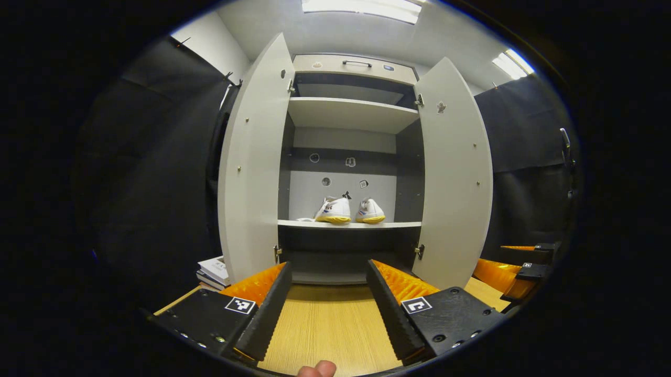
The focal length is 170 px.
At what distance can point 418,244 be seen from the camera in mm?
506

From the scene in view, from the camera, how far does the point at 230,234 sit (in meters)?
0.219

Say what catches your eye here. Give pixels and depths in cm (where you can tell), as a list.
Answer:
- wooden desk [327, 325]
- shoe cabinet [350, 113]: 57.1 cm

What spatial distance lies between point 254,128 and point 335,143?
0.479 metres

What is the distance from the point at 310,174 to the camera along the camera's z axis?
72.6 cm

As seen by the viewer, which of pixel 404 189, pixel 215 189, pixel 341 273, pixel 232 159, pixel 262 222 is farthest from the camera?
pixel 215 189

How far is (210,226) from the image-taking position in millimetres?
794

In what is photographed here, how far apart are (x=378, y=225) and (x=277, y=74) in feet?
1.830

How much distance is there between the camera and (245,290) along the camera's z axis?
0.268 ft

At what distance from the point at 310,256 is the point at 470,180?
613 mm

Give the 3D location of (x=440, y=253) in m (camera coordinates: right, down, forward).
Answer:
(0.307, 0.208, 0.381)

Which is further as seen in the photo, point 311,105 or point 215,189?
point 215,189

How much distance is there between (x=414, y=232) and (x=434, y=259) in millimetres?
151

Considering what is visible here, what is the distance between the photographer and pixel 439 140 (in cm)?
40.0

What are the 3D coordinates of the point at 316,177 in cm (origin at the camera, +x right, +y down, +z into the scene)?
(-7.8, -6.2, 72.8)

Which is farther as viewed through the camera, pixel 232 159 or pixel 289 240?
pixel 289 240

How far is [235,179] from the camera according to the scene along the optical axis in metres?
0.238

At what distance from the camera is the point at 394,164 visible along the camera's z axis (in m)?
0.737
